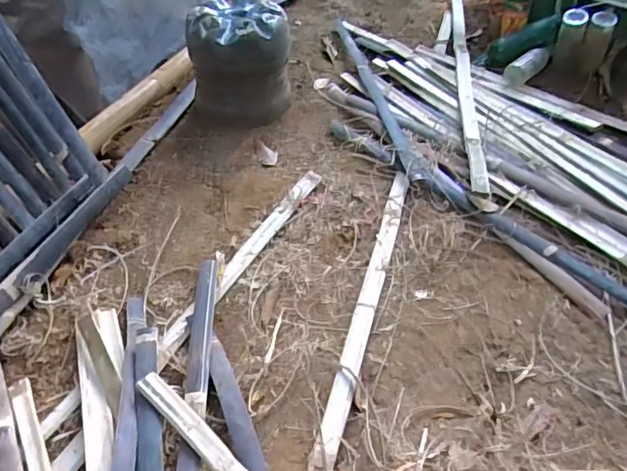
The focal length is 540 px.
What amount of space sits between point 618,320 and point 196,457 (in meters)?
0.725

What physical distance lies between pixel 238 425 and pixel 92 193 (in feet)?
1.998

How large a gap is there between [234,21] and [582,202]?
835mm

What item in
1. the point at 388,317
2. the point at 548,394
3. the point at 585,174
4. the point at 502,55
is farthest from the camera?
the point at 502,55

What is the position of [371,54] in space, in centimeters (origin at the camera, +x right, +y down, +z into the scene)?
(17.2, -53.7, 159.4)

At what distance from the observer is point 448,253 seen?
3.366 feet

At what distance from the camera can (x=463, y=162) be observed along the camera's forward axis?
117.5 centimetres

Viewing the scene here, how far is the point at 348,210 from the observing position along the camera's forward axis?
1129 mm

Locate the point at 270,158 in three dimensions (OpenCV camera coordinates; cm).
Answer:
(-10.0, -17.9, 125.4)

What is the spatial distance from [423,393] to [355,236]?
363 mm

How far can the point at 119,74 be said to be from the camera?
4.894ft

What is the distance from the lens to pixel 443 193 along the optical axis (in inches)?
43.93

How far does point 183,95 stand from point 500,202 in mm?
870

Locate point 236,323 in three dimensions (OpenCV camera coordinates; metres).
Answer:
(-0.135, 0.152, 0.936)

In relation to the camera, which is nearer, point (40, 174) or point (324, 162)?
point (40, 174)

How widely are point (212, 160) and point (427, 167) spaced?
0.488m

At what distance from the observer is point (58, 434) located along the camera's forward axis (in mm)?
799

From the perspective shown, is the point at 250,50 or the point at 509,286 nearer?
the point at 509,286

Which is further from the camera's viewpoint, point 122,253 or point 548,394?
point 122,253

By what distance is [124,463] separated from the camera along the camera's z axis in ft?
2.293

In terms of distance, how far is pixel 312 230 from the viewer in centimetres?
109.1

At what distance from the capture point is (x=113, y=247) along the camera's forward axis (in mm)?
1061

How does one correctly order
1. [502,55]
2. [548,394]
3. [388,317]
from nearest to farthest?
[548,394]
[388,317]
[502,55]
